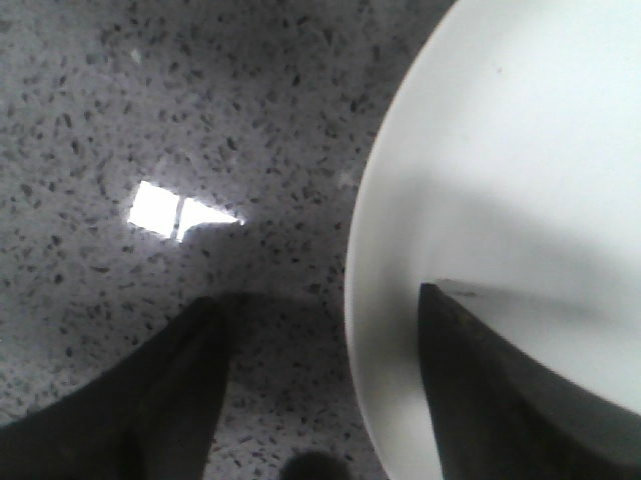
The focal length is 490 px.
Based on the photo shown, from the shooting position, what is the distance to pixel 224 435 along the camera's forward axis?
5.26 inches

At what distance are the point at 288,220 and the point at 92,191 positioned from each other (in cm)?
4.9

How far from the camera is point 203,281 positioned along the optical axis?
0.13 meters

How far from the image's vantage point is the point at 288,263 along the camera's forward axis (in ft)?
0.42

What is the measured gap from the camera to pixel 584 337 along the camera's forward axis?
0.13 m

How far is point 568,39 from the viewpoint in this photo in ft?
0.39

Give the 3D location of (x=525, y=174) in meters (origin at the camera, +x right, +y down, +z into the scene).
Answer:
(0.051, -0.011, 0.124)

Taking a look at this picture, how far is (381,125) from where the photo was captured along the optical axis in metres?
0.12

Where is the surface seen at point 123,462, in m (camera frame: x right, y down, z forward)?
(-0.027, 0.033, 0.067)

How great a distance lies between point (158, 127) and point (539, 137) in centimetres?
9.4

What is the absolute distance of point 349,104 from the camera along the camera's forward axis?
12.1cm

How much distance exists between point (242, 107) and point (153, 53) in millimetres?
24

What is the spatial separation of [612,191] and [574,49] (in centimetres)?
3.7

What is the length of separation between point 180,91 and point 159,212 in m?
0.03

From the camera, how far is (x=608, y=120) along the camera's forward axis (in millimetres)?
122

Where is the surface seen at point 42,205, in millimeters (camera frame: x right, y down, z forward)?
(-69, -3, 122)

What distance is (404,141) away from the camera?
116mm

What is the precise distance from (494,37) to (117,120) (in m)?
0.09
